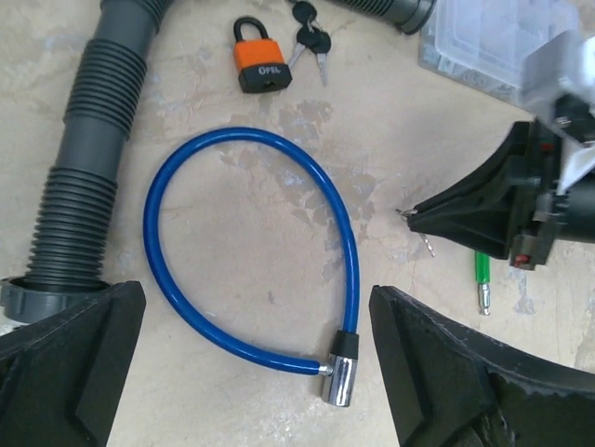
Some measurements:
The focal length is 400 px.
I'm wondering how far point (73, 137) is from the orange padlock at (259, 65).
16.6 cm
I'm wondering how far point (441, 213) is from the grey ribbed hose at (85, 187).
26.6 cm
I'm wondering how far point (13, 80) is from point (238, 223).
20.4 cm
I'm wondering how far point (576, 125) is from point (213, 180).
25.1 cm
Okay, the grey ribbed hose at (85, 187) versus the orange padlock at (259, 65): which one's closer to the camera?
the grey ribbed hose
Need depth of point (576, 125) from the camera.
21.6 cm
between point (441, 213) and point (73, 137) which is further from camera
point (441, 213)
Next: depth of point (213, 180) minus depth of point (487, 345).
25.1 cm
